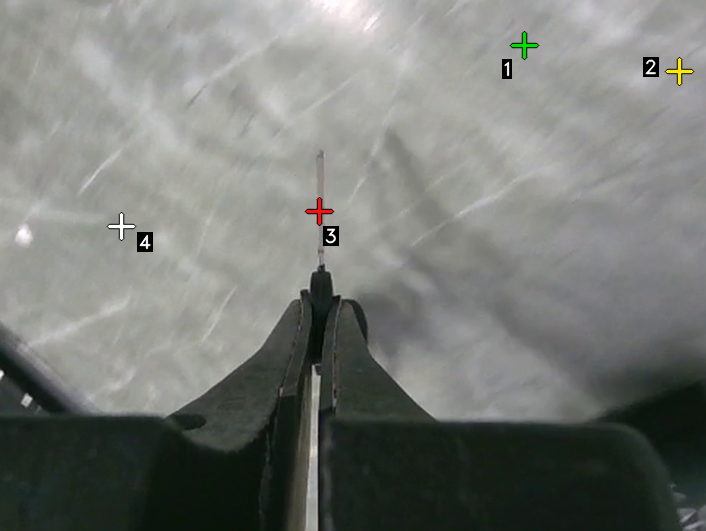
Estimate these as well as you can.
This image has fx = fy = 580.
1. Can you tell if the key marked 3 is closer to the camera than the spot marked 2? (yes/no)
no
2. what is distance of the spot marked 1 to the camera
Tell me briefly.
It's roughly 13.7 cm from the lens.
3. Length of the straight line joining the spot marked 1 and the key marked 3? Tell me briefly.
7.8 cm
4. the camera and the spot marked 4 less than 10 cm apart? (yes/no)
no
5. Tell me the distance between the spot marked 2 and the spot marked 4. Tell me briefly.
I'd say 19.2 cm.
